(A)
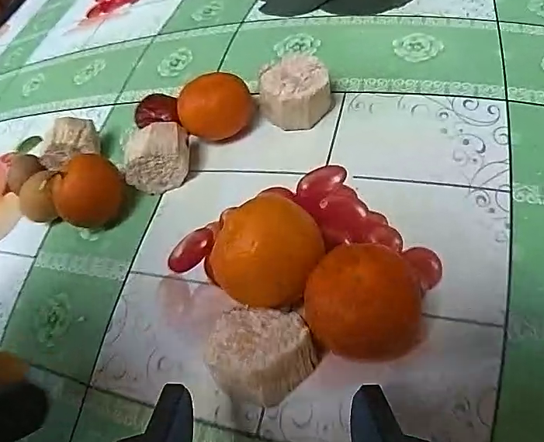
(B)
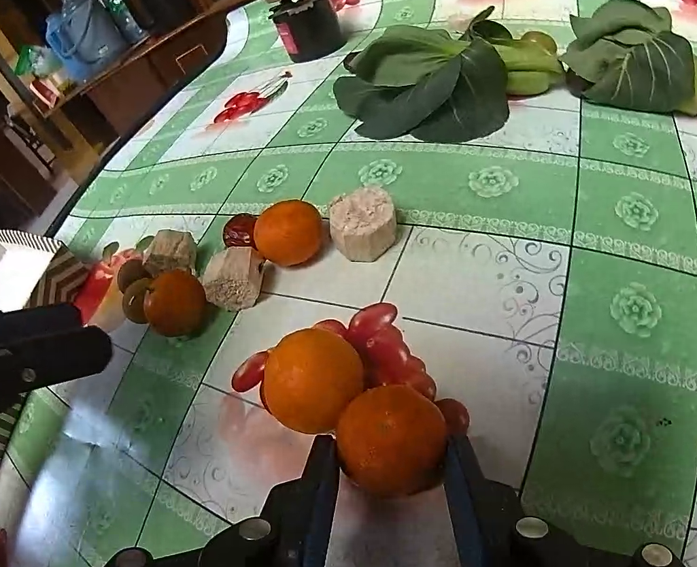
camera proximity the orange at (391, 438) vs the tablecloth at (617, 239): The orange.
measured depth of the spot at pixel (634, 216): 0.147m.
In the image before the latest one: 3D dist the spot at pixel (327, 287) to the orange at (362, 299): 0.010m.
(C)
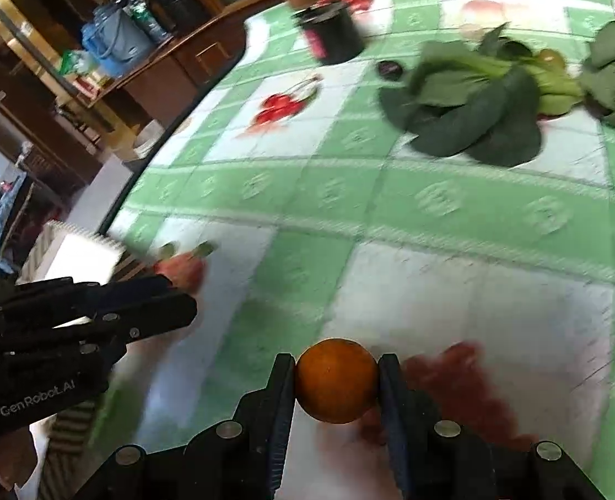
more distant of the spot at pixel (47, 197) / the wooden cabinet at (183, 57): The spot at pixel (47, 197).
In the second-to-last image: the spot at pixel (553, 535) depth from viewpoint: 0.062m.
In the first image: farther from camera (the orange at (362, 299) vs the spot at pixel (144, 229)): The spot at pixel (144, 229).
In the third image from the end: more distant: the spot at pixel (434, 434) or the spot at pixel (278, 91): The spot at pixel (278, 91).
